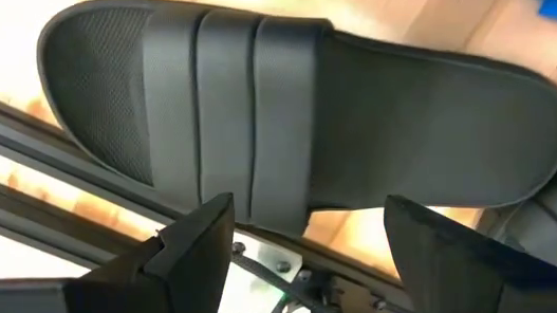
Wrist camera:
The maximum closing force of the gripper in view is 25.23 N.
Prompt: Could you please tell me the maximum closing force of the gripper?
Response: 25.23 N

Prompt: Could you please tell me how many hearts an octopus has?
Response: Three

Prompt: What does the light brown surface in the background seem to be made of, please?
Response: Wood

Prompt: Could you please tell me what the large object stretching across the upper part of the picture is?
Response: A black slide sandal

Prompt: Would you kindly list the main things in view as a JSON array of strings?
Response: ["black slide sandal", "black gripper jaws", "dark rails", "black cable", "screws", "light brown surface"]

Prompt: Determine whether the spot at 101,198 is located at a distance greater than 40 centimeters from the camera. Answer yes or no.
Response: No

